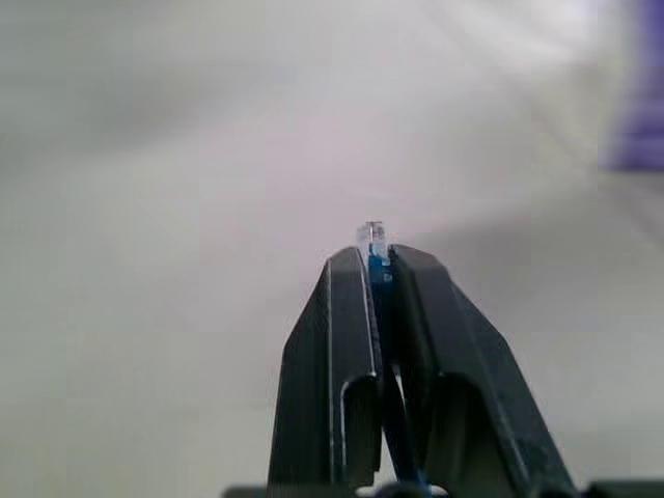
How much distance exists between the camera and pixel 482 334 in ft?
0.212

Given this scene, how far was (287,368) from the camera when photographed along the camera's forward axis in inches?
2.51

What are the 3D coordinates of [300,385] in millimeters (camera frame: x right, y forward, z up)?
(-4, 60, -20)

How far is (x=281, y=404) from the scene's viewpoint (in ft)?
0.197

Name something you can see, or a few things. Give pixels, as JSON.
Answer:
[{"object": "blue Ethernet cable", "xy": [379, 265]}]

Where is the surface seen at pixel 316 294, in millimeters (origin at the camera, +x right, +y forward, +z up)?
(-2, 74, -8)

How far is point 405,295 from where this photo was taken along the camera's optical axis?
7.2 cm

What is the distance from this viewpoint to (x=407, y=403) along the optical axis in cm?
6.7

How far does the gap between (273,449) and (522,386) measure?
37mm

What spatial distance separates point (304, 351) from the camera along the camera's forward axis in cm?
6.4

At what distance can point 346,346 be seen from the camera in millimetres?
62

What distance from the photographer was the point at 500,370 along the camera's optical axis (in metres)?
0.060
